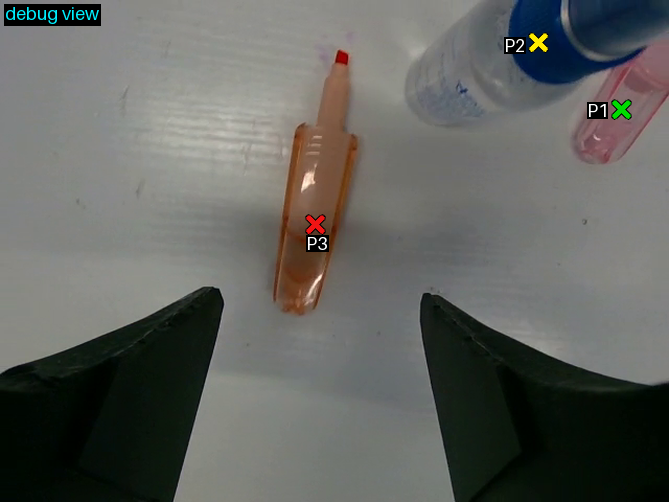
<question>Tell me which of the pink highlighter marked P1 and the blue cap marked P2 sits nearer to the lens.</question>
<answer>The closer one is the blue cap.</answer>
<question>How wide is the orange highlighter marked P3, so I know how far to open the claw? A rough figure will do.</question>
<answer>I'd estimate 26 mm.</answer>
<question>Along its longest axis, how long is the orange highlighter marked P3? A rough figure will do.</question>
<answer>114 mm, roughly.</answer>
